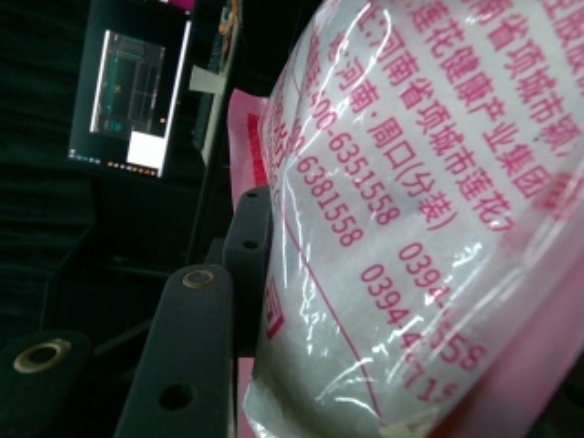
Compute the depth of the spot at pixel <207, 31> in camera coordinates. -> 60.7 inches, roughly.
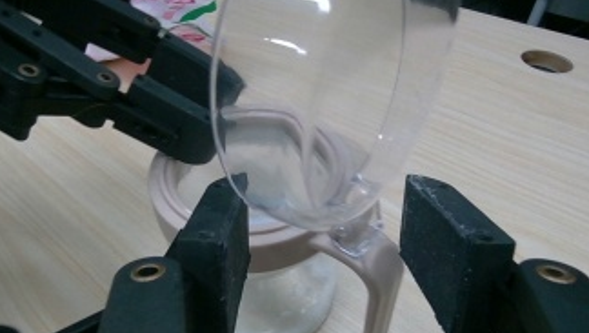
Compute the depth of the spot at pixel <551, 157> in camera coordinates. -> 11.9 inches, roughly.
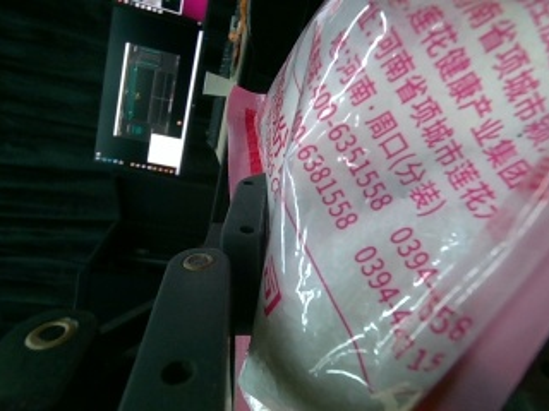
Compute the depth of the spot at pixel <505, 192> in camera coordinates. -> 2.4 inches, roughly.
